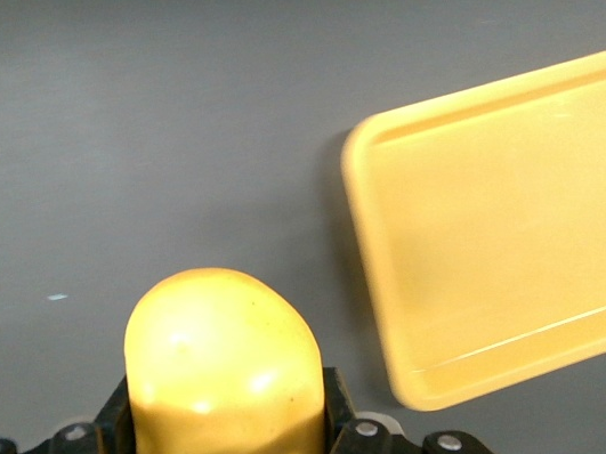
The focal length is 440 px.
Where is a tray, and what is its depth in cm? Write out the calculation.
Location: (485, 189)
Edges: (477, 88), (544, 372)
Span in pixels = √((544 − 477)² + (372 − 88)²) = 292 px
Physical span ≈ 25.2 cm
Distance from the camera = focal length × physical span ÷ span in pixels = 440 × 25.2 ÷ 292 = 38.0 cm
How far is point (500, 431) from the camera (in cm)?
43.2
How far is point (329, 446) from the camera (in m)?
0.132
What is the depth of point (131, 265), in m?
0.353
